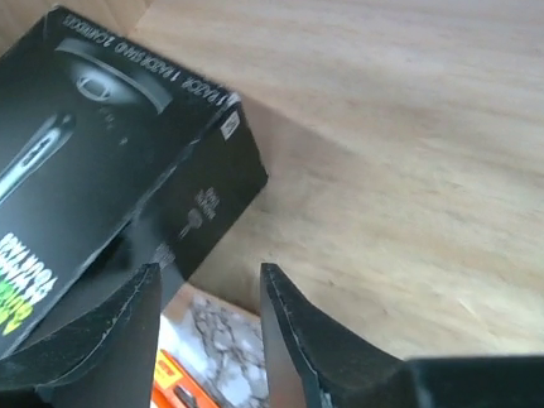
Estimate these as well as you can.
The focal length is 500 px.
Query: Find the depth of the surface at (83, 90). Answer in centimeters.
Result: 16.2
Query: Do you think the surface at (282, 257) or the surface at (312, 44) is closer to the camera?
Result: surface at (282, 257)
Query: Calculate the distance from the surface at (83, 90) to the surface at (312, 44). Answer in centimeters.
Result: 10.7
